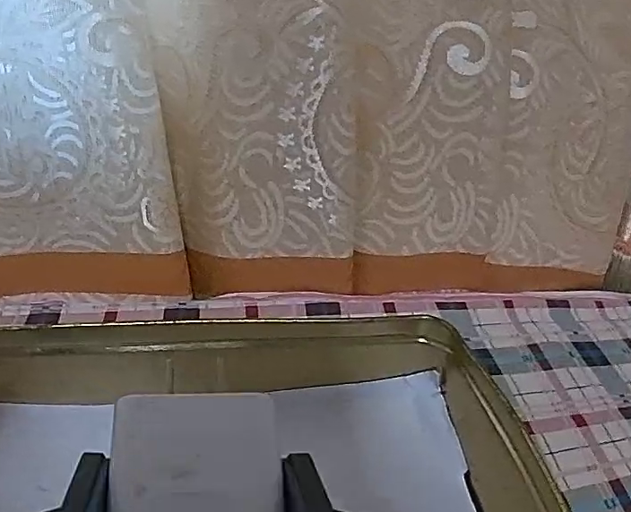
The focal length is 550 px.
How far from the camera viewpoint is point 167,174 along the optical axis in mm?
300

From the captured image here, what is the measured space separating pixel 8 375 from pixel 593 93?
0.363m

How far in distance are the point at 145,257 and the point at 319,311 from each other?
4.29 inches

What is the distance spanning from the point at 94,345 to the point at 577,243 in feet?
1.056

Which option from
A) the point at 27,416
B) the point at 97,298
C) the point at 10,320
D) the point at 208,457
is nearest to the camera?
the point at 208,457

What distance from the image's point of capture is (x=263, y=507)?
0.324 ft

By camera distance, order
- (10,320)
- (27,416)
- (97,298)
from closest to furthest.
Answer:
1. (27,416)
2. (10,320)
3. (97,298)

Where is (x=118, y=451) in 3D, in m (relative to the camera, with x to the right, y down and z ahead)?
(-0.040, 0.040, 0.103)

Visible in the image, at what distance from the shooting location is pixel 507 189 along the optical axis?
1.085ft

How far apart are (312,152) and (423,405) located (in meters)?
0.150

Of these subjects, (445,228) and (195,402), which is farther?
(445,228)

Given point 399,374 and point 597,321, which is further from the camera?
point 597,321

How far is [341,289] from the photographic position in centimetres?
34.8

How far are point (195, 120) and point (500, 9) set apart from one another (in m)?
0.182

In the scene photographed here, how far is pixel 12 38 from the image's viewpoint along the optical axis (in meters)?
0.239

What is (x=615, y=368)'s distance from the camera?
11.74 inches

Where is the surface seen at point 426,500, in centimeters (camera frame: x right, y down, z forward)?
(4.6, 9.1, 19.5)

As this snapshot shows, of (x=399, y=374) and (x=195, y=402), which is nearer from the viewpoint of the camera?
(x=195, y=402)

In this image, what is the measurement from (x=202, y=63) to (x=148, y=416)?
0.721 feet

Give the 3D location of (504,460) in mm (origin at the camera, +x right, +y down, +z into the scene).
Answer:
(71, 70, 181)

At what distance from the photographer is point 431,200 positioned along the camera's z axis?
328 mm

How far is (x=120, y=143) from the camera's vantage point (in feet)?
0.923

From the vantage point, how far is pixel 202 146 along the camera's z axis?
300 mm
